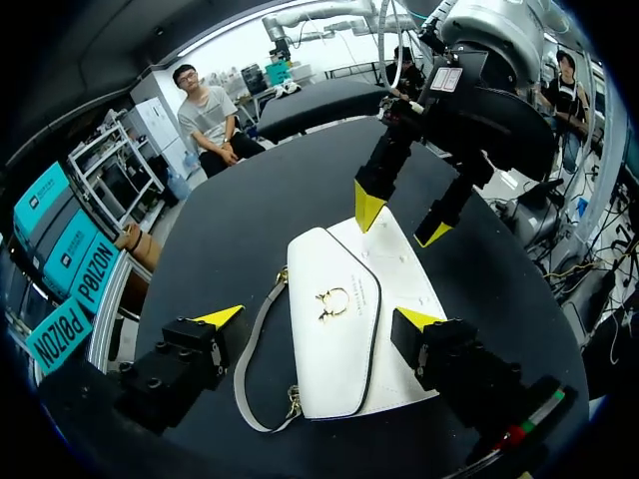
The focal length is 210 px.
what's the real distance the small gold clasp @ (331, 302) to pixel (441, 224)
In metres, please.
About 0.134 m
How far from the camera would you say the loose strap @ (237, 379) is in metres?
About 0.187 m
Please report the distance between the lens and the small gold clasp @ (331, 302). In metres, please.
About 0.179 m
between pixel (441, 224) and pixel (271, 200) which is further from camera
Pixel (271, 200)
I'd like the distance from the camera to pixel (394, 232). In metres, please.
About 0.205 m
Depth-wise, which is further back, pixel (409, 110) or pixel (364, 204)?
Pixel (364, 204)
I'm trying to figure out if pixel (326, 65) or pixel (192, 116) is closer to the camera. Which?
Pixel (192, 116)
